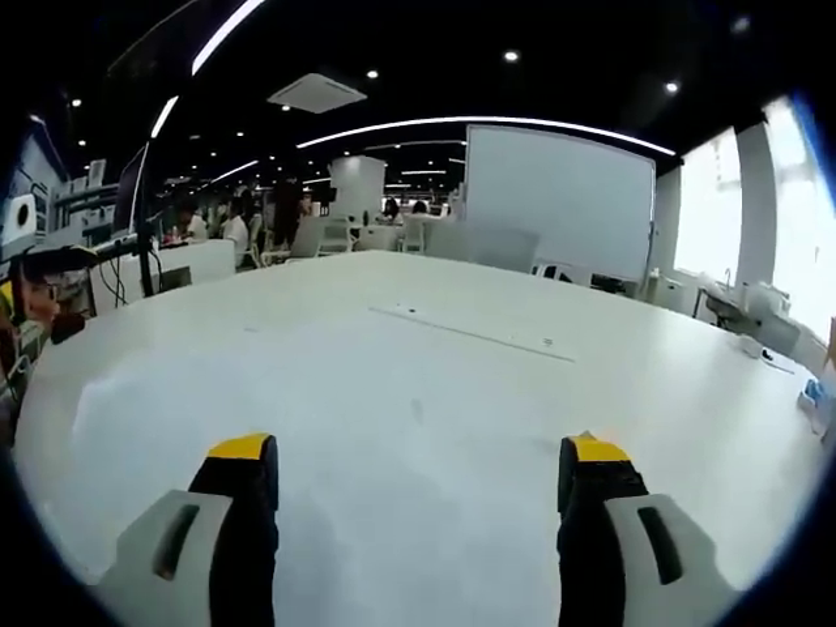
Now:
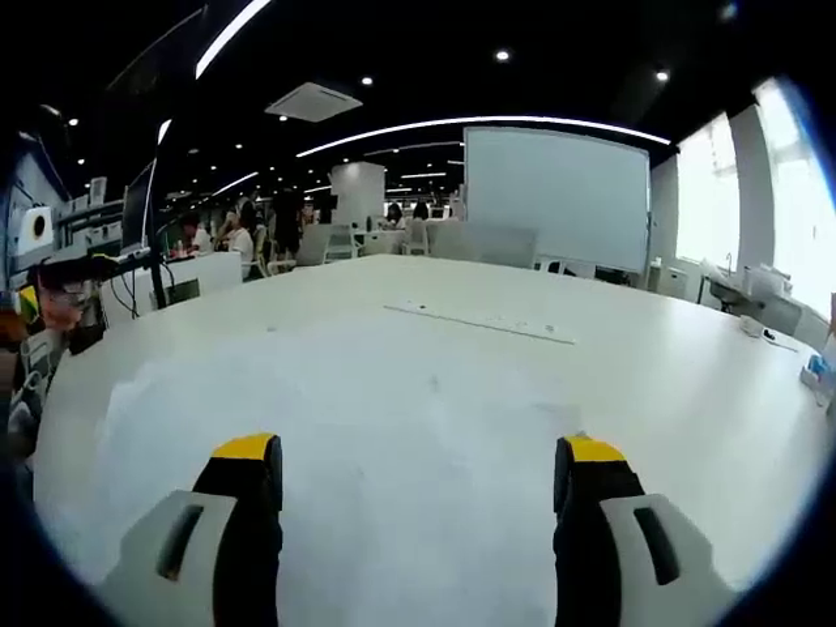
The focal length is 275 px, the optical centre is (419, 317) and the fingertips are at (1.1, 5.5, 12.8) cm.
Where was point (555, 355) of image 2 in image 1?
[552, 373]
